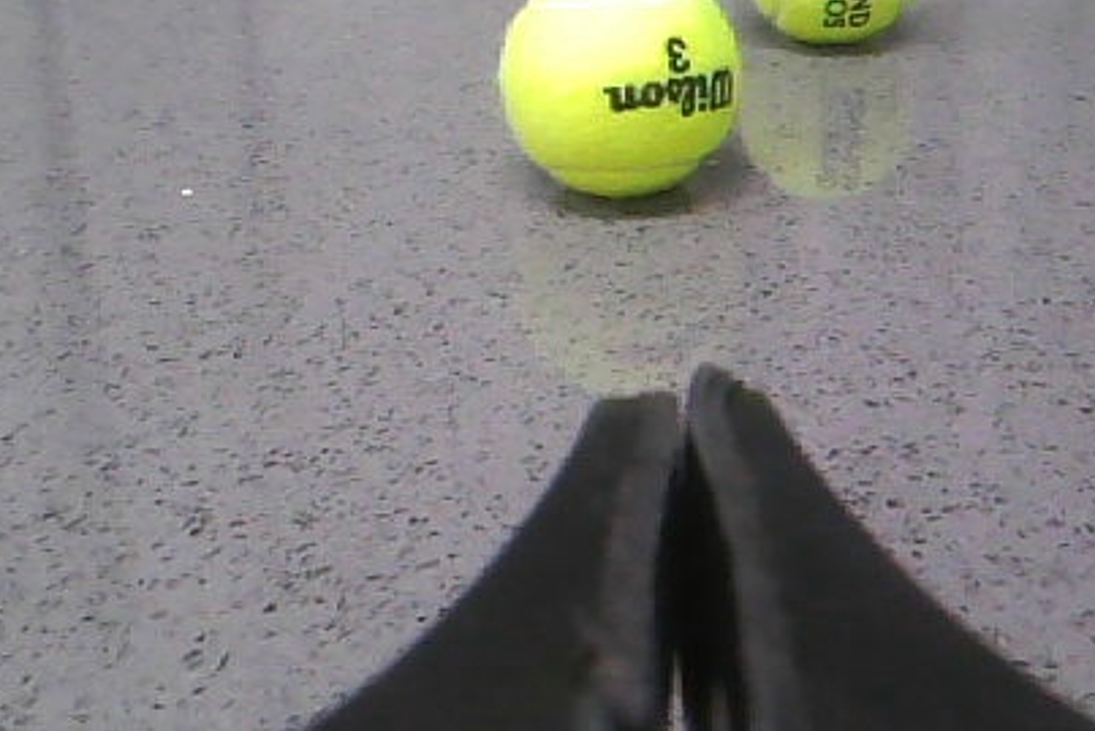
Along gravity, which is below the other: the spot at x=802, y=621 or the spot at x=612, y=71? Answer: the spot at x=612, y=71
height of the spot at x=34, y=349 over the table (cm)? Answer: 0.0 cm
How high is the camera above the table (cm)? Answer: 15.8 cm
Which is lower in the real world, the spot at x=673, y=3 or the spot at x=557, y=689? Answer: the spot at x=673, y=3
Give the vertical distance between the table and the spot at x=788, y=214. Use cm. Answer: 0.0 cm
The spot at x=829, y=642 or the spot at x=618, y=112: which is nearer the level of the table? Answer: the spot at x=618, y=112
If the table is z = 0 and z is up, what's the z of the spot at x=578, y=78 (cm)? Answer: 4.4 cm
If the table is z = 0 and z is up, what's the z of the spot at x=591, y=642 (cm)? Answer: 10.3 cm
